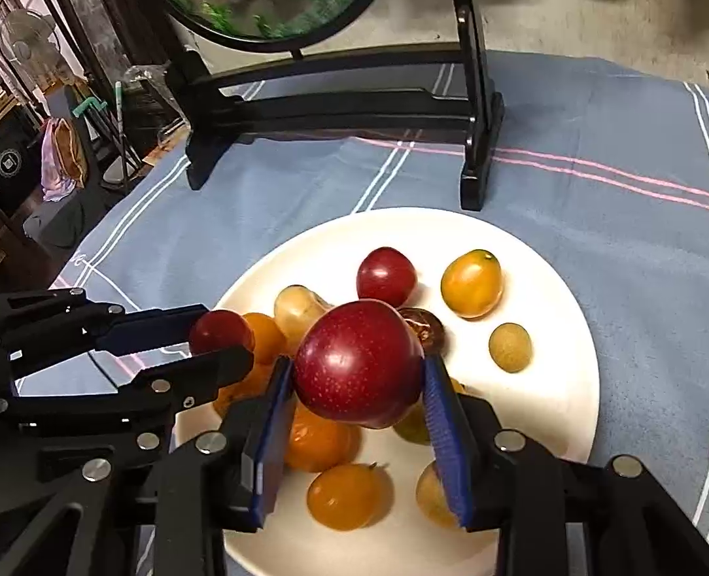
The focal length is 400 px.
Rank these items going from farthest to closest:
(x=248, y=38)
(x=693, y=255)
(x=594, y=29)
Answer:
(x=594, y=29) → (x=248, y=38) → (x=693, y=255)

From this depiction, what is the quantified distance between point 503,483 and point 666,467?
17.4 cm

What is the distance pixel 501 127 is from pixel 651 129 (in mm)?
151

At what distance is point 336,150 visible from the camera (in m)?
0.404

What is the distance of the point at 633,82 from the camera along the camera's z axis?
0.313 meters

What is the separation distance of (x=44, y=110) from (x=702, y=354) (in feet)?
12.035

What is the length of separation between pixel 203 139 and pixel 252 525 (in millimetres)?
488

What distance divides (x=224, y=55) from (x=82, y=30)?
756mm

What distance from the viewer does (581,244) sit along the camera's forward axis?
24.9 centimetres

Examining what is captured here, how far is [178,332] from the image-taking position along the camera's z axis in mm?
178

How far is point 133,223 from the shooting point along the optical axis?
44.8 cm

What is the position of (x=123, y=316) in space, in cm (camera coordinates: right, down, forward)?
(-10.4, 1.4, 16.0)

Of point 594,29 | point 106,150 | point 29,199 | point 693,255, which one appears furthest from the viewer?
point 29,199

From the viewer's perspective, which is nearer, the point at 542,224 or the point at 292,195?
the point at 542,224

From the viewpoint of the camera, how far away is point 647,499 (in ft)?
0.168

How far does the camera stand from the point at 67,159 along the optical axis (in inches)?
60.30

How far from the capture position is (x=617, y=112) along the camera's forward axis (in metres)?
0.300

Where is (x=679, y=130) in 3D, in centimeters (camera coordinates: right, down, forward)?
(30.1, -14.0, 25.9)

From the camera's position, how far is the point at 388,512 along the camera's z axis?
0.642 feet

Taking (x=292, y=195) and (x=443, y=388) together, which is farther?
(x=292, y=195)

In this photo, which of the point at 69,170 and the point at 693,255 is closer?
the point at 693,255

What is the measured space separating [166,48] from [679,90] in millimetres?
584

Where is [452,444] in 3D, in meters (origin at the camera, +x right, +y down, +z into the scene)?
(0.020, 0.033, 0.078)
